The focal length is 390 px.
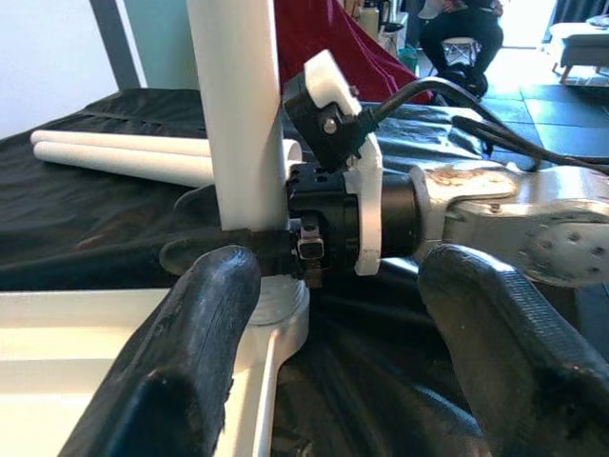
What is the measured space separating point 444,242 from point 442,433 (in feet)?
0.342

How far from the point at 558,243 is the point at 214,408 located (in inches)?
7.45

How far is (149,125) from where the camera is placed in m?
0.654

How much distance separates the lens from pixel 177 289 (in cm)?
7.5

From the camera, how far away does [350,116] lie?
0.583ft

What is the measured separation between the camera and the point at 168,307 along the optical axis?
2.72 inches

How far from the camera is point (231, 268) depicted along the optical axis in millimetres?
87

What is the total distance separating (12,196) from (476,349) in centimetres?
56.3

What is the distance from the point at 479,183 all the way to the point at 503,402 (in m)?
0.158

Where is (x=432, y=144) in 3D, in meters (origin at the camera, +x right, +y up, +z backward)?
(0.166, 0.113, -0.513)

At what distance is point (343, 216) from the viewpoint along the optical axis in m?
0.201

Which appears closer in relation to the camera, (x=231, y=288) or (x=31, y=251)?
(x=231, y=288)

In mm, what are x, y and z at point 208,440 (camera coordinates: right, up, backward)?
(-17, -36, -66)

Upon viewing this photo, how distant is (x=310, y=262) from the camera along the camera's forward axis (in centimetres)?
20.0

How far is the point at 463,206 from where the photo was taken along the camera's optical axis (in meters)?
0.199

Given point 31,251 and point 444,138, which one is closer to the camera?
point 31,251

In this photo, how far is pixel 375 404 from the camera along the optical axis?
0.225 meters

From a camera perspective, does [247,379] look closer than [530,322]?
No

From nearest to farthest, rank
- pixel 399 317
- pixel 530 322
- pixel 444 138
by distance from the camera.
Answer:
pixel 530 322 → pixel 399 317 → pixel 444 138

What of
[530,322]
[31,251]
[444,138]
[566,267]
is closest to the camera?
[530,322]

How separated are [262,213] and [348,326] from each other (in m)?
0.114

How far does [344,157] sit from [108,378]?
0.497 feet

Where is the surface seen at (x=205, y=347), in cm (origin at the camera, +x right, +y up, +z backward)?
(-1.8, -2.0, -6.5)
